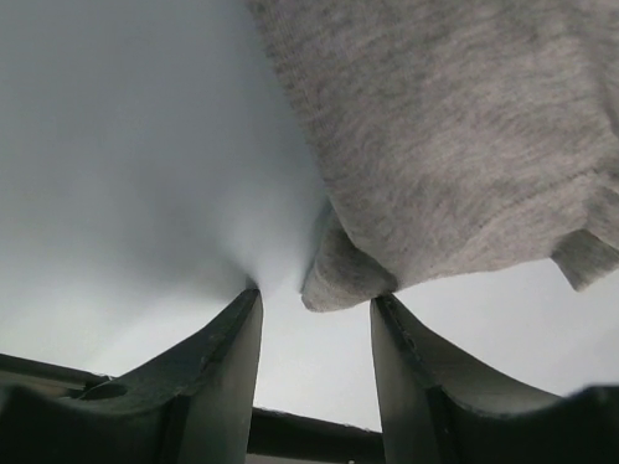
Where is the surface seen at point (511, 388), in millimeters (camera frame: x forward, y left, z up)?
(73, -31, -24)

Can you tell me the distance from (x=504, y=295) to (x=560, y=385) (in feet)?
0.475

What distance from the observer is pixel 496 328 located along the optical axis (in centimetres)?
21.2

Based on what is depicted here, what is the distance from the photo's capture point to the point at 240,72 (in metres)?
0.096

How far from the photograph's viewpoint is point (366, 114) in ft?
0.338

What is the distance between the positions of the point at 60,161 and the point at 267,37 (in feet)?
0.167

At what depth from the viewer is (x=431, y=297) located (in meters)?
0.178

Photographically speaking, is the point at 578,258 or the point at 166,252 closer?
the point at 166,252

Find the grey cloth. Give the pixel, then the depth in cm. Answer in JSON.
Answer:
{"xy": [346, 279], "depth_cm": 13.8}

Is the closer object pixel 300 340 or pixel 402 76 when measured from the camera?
pixel 402 76

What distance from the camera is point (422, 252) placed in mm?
129

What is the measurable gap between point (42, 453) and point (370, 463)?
0.306 m

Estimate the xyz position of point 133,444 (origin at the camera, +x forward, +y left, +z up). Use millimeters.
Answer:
(50, 19, -23)

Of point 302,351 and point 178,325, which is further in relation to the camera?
point 302,351

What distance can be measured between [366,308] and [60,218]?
0.342 ft

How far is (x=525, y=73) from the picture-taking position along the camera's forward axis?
0.352ft

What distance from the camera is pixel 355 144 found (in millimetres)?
106

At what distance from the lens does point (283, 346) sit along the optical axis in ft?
0.587
